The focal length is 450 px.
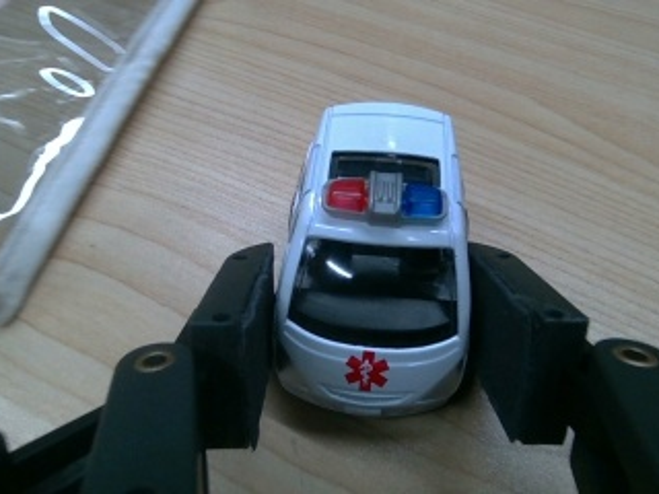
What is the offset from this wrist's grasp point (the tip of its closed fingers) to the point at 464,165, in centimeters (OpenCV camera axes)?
(3.3, -3.2, 2.6)

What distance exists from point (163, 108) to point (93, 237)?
2.10 inches

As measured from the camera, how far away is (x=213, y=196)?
133 millimetres

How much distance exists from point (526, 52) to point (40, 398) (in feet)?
0.62

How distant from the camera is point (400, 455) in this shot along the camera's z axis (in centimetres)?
9.6

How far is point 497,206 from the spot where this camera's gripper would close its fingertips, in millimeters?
47

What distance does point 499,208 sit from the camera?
0.427ft

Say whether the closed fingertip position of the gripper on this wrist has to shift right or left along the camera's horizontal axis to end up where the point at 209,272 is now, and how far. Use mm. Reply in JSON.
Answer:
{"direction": "left", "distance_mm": 41}

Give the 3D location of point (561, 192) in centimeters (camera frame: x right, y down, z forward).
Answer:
(6.9, -1.6, 13.3)

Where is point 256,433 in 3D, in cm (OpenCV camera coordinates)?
(-1.2, 3.1, 7.4)

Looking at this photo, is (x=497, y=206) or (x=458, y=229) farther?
(x=497, y=206)

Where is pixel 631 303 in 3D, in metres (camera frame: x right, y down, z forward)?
(0.078, 0.015, 0.114)

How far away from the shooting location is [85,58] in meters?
0.17

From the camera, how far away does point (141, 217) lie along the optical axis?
0.423ft

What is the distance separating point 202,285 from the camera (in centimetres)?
11.8

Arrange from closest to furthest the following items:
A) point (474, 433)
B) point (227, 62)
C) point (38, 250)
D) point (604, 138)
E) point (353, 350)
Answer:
point (353, 350) < point (474, 433) < point (38, 250) < point (604, 138) < point (227, 62)

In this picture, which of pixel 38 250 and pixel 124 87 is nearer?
pixel 38 250

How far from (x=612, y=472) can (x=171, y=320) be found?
0.310ft

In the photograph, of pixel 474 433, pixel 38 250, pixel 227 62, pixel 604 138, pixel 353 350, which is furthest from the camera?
pixel 227 62

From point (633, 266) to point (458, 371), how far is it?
73 millimetres

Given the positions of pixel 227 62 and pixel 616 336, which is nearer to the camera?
pixel 616 336

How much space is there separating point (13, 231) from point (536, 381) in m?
0.14

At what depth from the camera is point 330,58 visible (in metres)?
0.17

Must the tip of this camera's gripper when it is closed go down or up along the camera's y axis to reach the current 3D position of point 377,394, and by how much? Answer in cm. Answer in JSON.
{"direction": "down", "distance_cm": 1.9}

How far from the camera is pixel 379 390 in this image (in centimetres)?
7.8

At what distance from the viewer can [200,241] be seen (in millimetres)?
124

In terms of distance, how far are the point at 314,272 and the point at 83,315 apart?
6.8 centimetres
